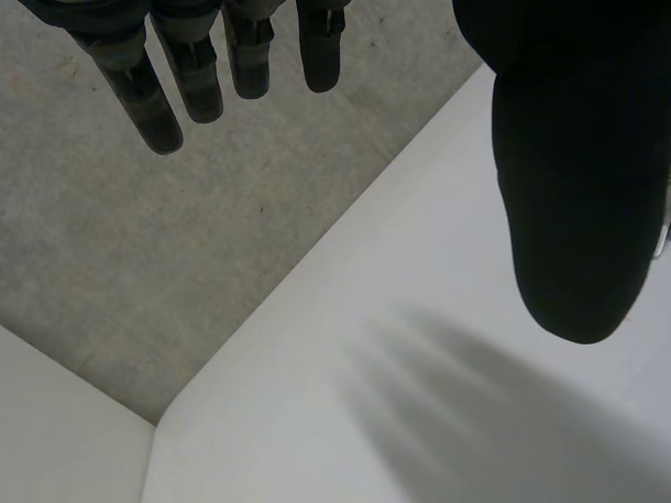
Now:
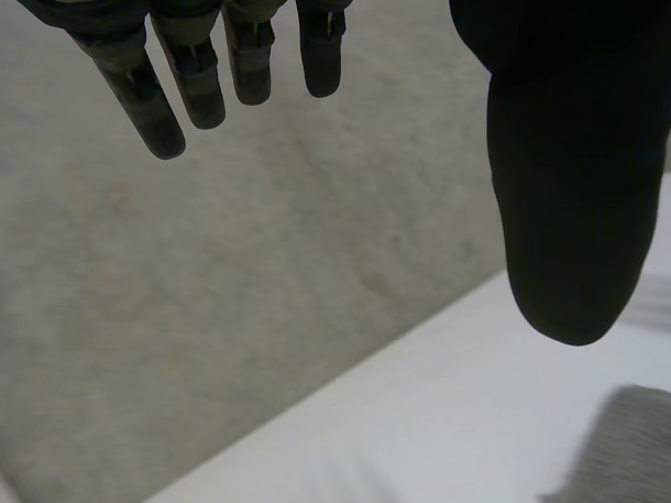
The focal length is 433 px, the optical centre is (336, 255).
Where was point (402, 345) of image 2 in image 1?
[406, 152]
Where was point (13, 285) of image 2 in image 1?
[0, 194]
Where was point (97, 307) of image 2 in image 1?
[92, 194]
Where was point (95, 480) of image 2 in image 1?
[155, 355]
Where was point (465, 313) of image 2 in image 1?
[463, 100]
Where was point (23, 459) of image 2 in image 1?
[84, 352]
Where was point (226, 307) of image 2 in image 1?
[220, 162]
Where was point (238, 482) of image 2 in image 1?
[285, 311]
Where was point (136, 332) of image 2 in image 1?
[141, 210]
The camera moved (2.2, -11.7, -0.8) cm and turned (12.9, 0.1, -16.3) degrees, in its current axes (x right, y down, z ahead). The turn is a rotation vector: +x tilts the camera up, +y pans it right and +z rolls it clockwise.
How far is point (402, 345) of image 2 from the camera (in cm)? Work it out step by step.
In image 1: (406, 152)
Lens distortion: small
Without the rotation = (406, 152) rotated by (-12.9, -0.1, 16.3) degrees = (416, 273)
Parallax in y = 273 − 345 = -72 px
Pixels from centre = 273 − 255 = 18 px
Depth = (focal length × move down − pixels from centre × move ahead) / parallax = (433 × (-11.7) − 18 × (-0.8)) / (-72) = (-5066.1 − (-14.4)) / (-72) = -5051.7 / (-72) = 70.2 cm
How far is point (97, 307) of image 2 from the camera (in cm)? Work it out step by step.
In image 1: (92, 194)
Lens distortion: small
Without the rotation = (92, 194) rotated by (-12.9, -0.1, 16.3) degrees = (109, 226)
Parallax in y = 226 − 307 = -81 px
Pixels from centre = 226 − 255 = -29 px
Depth = (focal length × move down − pixels from centre × move ahead) / parallax = (433 × (-11.7) − (-29) × (-0.8)) / (-81) = (-5066.1 − 23.2) / (-81) = -5089.3 / (-81) = 62.8 cm
